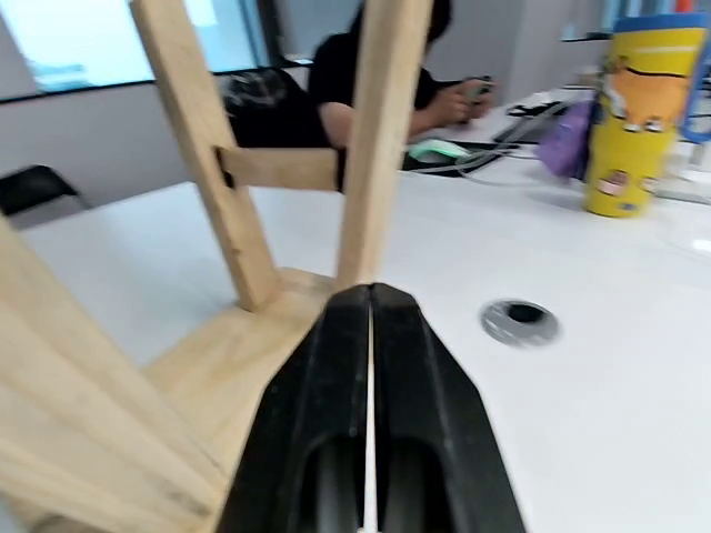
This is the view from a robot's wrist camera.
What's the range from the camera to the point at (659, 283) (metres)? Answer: 0.300 m
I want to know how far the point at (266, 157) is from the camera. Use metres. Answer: 0.217 m
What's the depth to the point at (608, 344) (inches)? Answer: 9.6 in
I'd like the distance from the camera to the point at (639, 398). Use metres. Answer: 0.204 m
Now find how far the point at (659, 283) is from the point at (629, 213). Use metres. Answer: 0.154 m
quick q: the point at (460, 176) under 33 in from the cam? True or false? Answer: true
